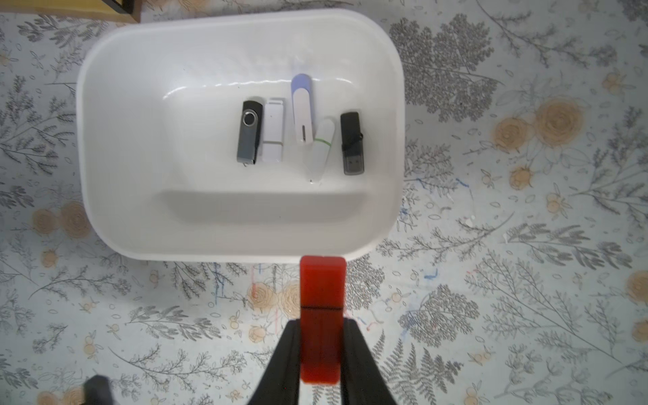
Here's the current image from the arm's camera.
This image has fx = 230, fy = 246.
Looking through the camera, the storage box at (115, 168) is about 199 mm away.
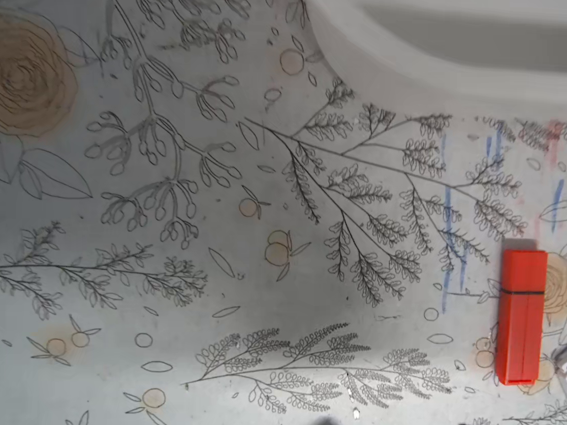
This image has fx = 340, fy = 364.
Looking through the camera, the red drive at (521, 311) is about 125 mm away.
